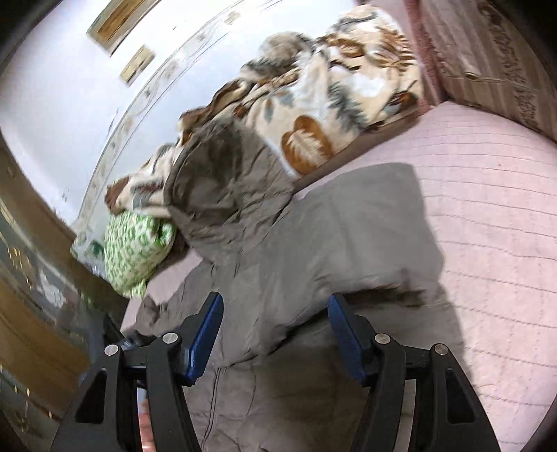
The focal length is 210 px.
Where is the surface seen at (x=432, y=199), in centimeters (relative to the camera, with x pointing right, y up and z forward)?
(20.6, 5.2, 22.1)

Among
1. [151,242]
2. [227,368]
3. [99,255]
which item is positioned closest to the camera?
[227,368]

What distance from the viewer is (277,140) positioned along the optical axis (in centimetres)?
43.5

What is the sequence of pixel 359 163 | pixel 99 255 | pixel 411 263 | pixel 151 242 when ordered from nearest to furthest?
pixel 411 263
pixel 359 163
pixel 151 242
pixel 99 255

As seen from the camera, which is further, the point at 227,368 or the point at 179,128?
the point at 179,128

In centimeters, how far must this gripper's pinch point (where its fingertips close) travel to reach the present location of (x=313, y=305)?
6.9

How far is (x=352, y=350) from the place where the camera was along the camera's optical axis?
75mm

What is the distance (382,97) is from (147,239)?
67.3 cm

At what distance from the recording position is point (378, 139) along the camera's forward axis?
1.277 ft

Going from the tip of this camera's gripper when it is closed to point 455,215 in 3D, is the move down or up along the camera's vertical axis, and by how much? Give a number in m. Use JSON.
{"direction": "up", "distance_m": 0.066}

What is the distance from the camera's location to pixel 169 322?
0.397m

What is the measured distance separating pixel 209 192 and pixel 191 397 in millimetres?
388

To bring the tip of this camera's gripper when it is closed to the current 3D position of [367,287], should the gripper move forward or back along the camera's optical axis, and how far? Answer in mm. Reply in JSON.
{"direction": "forward", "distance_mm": 37}

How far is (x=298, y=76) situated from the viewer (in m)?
0.438

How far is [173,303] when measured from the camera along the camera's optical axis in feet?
1.475

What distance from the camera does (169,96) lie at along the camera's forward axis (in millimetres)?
599

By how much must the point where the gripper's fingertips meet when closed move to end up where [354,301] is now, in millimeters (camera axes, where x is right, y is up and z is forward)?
(70, -19, 49)

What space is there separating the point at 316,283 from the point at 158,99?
856 mm

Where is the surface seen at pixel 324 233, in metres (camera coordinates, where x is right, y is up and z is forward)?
(0.055, 0.007, 0.236)

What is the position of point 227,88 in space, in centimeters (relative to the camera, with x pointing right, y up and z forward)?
(-12.7, 39.9, 45.2)

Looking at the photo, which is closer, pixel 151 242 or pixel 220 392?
pixel 220 392

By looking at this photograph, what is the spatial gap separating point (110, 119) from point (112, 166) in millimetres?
236

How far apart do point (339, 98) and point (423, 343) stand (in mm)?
426

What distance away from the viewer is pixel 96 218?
3.106 feet

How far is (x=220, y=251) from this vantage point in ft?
1.402

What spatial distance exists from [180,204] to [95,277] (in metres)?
1.060

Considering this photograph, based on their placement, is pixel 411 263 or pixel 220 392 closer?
pixel 411 263
